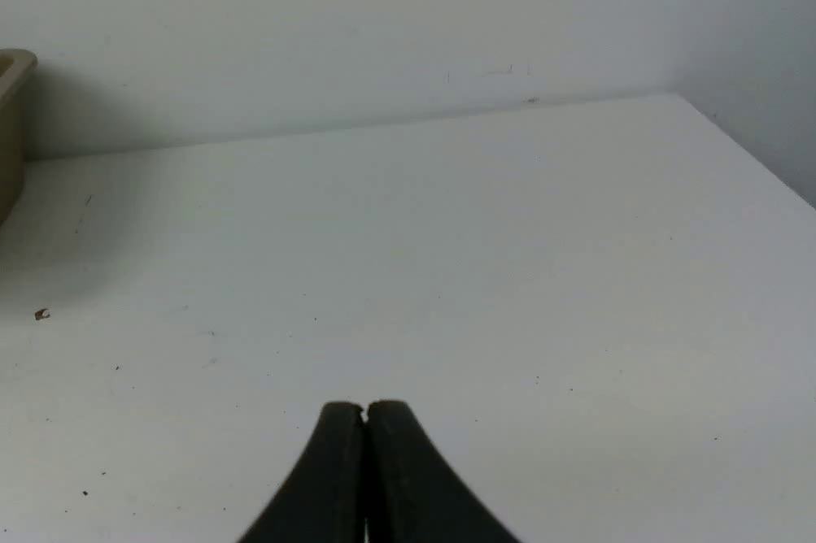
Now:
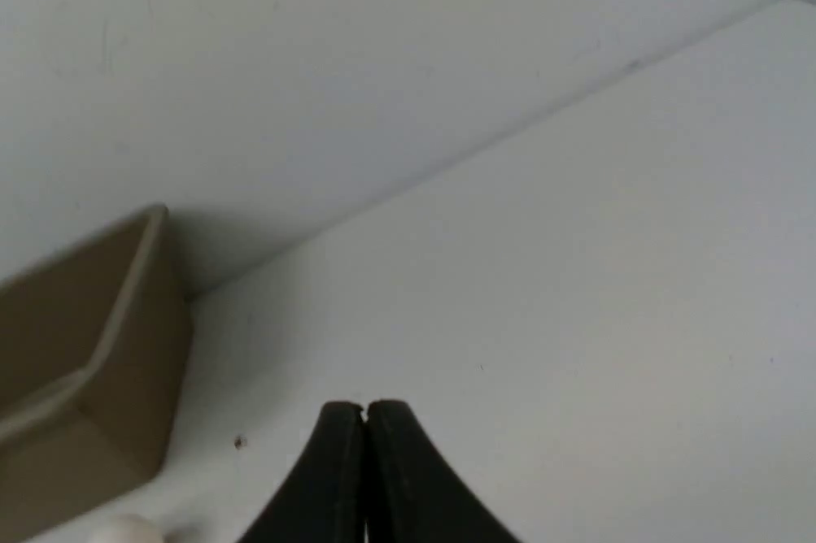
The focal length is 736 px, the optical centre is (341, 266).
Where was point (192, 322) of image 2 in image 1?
[24, 183]
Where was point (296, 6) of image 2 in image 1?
out of view
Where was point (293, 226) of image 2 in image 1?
[165, 125]
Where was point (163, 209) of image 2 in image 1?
[31, 57]
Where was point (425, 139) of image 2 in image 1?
[323, 90]
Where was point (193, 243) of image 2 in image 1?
[52, 103]
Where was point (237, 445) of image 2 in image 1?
[38, 316]
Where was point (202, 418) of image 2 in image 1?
[7, 281]
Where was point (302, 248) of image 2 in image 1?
[166, 150]
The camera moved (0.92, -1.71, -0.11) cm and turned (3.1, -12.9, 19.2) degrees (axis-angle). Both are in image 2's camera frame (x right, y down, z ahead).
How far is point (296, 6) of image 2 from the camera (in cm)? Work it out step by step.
In image 1: out of view, so can't triangulate
Depth by eye ≈ 52.8 cm
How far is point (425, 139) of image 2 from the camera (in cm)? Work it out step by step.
In image 1: (323, 90)
Lens distortion: small
Without the rotation = (323, 90) rotated by (-3.1, 12.9, -19.2) degrees = (436, 117)
Shift in y = 117 - 139 = -22 px
Pixels from centre = 117 - 266 = -149 px
Depth = (focal length * move down - pixels from centre * move ahead) / shift = (736 * (-1.71) - (-149) * (-0.11)) / (-22) = (-1258.56 - 16.39) / (-22) = -1274.95 / (-22) = 58.0 cm
